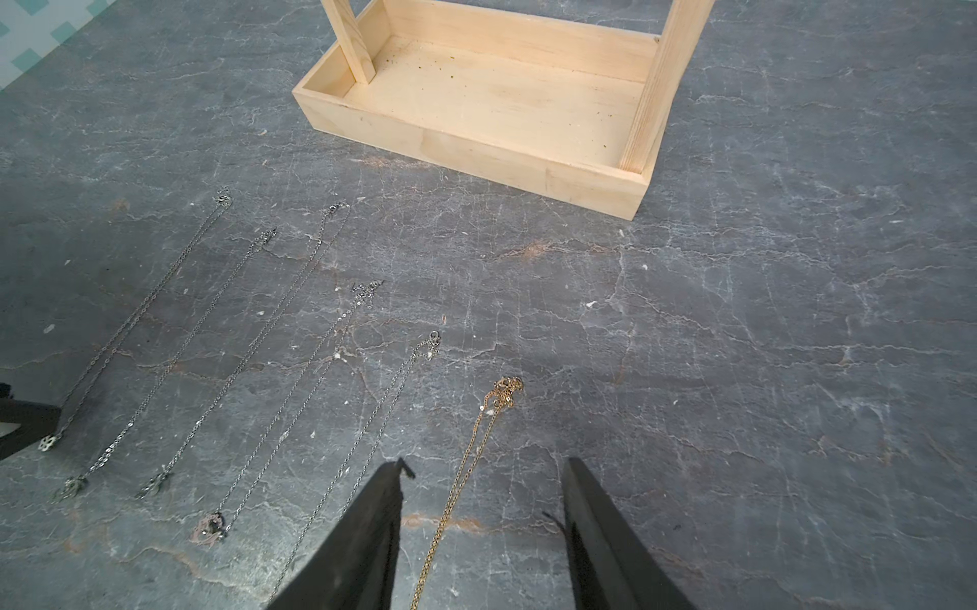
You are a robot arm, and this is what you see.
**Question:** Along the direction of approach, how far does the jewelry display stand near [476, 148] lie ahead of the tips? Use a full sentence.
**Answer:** Moving straight along its axis, the tool tip reaches the level of the jewelry display stand near [476, 148] after 22.2 centimeters.

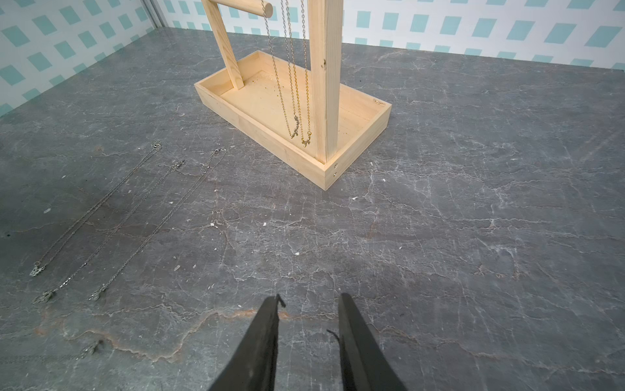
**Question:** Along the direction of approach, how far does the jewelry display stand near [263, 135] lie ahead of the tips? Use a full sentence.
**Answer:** Moving straight along its axis, the tool tip reaches the level of the jewelry display stand near [263, 135] after 25.5 centimeters.

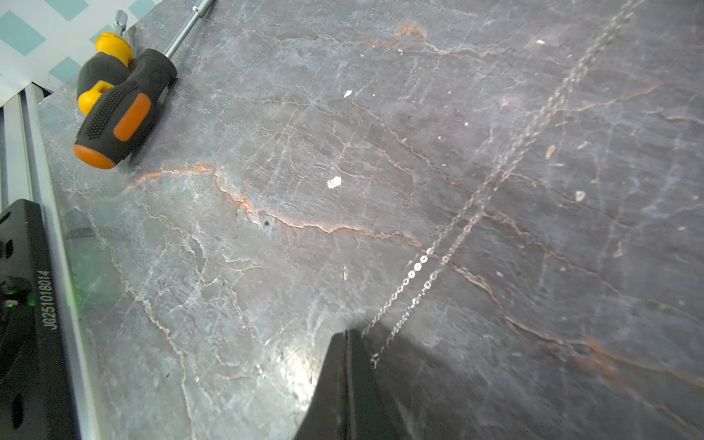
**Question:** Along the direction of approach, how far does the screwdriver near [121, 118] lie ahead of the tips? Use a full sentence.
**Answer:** Moving straight along its axis, the tool tip reaches the level of the screwdriver near [121, 118] after 12.0 centimeters.

